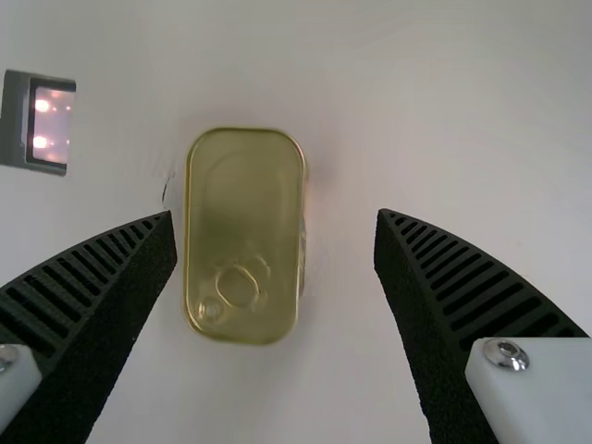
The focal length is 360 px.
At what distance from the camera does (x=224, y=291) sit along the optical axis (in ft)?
0.576

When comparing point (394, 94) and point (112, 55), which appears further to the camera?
point (112, 55)

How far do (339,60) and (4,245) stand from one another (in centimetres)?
25.2

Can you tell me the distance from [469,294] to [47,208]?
10.09 inches

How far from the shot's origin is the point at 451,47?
0.195 meters

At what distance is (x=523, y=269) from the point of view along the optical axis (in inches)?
7.85

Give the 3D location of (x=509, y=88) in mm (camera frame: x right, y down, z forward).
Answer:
(115, -69, 193)

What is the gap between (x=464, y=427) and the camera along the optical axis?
68 millimetres

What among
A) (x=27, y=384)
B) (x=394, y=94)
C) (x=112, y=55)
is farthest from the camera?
(x=112, y=55)

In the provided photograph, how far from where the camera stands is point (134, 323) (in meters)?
0.107

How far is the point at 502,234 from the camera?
0.199 meters

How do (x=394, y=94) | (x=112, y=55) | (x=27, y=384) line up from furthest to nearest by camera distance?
(x=112, y=55) > (x=394, y=94) > (x=27, y=384)

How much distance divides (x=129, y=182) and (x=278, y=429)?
182mm

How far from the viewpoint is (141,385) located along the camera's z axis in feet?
0.775

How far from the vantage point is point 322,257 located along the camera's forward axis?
0.699 ft

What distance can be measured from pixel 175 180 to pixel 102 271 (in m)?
0.132

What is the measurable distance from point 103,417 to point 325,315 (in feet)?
0.556

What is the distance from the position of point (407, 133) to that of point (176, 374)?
0.206 metres

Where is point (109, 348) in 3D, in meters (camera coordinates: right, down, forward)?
(-0.048, 0.034, 0.092)

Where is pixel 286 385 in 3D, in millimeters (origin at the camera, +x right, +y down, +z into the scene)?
(-6, 105, 223)

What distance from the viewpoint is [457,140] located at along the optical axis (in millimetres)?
198

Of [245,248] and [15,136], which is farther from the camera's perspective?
[15,136]

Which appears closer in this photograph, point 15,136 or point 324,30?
point 324,30
